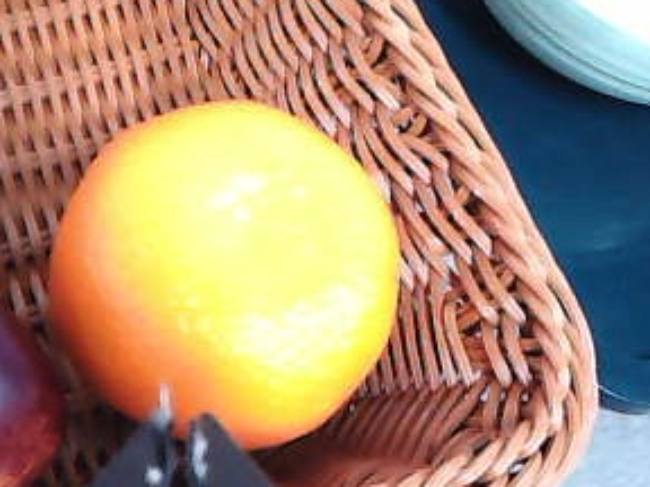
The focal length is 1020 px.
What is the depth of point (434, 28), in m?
0.327
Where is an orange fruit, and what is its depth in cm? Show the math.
Position in the image: (229, 258)
Opposite edges: (65, 217), (390, 325)
Size in the image = sqrt((390 - 65)^2 + (325 - 217)^2) = 342 px
Physical size ≈ 7.3 cm
Depth = focal length * physical size / size in the image = 1020 * 7.3 / 342 = 21.8 cm
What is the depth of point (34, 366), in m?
0.202
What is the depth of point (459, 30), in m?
0.329
